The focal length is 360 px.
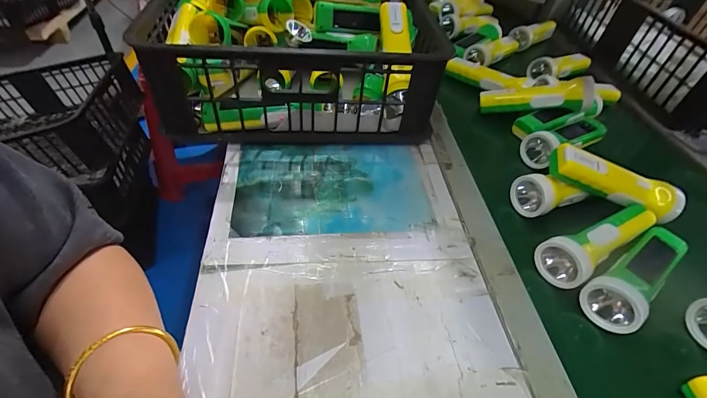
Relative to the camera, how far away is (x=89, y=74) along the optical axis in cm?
99.6

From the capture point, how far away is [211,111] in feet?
1.55

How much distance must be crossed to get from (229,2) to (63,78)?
0.76 meters

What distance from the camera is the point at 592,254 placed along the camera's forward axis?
0.39 meters

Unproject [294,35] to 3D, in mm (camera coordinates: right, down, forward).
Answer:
(-91, -252, 546)

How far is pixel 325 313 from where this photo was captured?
0.34 metres

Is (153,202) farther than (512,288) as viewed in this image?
Yes

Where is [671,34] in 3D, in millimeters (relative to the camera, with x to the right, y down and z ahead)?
(608, -315, 679)

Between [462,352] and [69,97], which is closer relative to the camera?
[462,352]

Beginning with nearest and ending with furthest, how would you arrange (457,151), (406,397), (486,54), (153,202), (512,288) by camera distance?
(406,397) → (512,288) → (457,151) → (486,54) → (153,202)

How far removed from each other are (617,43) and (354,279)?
32.63 inches

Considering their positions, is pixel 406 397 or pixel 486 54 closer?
pixel 406 397

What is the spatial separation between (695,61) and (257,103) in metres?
0.77

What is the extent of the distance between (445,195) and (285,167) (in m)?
0.21

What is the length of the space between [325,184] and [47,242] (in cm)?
28.2

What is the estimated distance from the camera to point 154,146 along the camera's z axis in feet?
3.89

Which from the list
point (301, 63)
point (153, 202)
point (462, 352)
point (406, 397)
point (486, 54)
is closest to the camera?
point (406, 397)

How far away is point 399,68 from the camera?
17.94 inches

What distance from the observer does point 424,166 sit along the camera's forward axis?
0.50 meters

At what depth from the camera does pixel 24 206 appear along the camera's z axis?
8.93 inches

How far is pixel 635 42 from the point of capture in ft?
2.47

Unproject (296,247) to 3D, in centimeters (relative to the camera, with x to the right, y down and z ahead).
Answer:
(-6.3, 5.3, 39.0)

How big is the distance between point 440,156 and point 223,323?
0.36 meters
